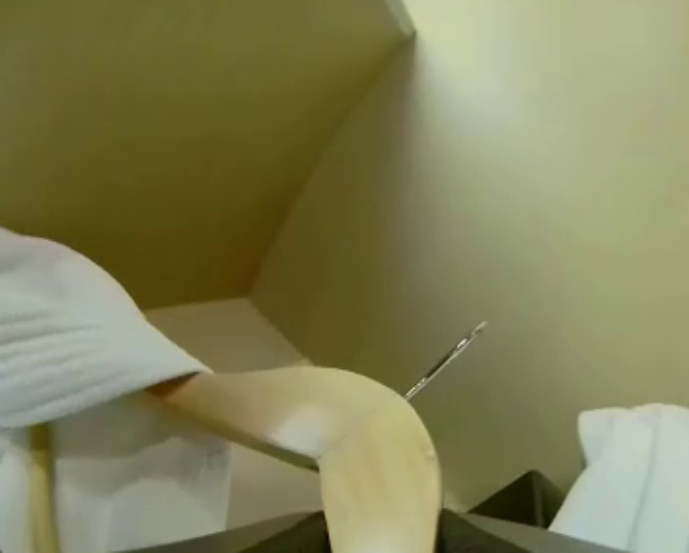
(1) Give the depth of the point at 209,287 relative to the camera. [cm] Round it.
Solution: It's roughly 50 centimeters from the lens.
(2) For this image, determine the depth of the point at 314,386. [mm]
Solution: The depth is 107 millimeters.
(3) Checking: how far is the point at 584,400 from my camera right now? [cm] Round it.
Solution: Looks like 30 centimeters.
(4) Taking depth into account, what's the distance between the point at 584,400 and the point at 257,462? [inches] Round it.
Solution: ~17 inches
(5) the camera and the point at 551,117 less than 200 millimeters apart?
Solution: nope
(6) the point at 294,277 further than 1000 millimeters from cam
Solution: nope
